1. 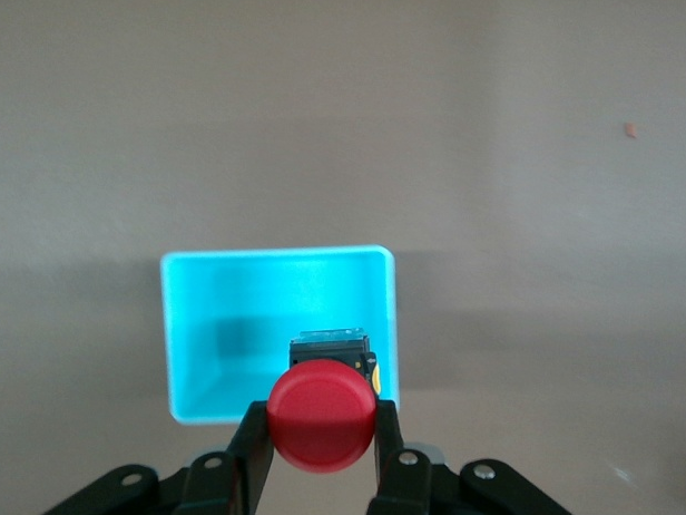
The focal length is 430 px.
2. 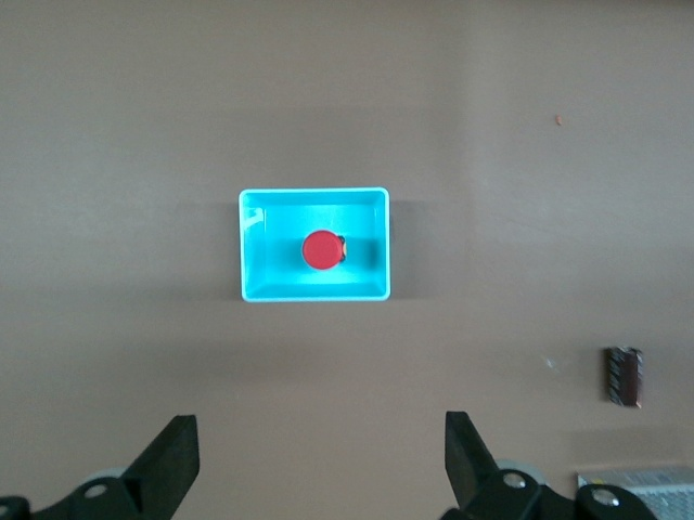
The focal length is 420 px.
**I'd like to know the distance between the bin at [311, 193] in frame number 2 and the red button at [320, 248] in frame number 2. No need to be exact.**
6 cm.

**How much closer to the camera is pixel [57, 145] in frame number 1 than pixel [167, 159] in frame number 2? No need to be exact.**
13 cm.

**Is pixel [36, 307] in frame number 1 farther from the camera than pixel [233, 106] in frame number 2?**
No.

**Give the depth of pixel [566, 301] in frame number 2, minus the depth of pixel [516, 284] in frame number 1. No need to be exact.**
14 cm.

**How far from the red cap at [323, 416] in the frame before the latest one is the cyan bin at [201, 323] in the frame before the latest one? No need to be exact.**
20 cm.

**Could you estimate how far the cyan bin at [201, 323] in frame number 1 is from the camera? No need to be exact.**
32 cm.

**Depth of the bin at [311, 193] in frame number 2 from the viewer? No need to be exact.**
44 cm.

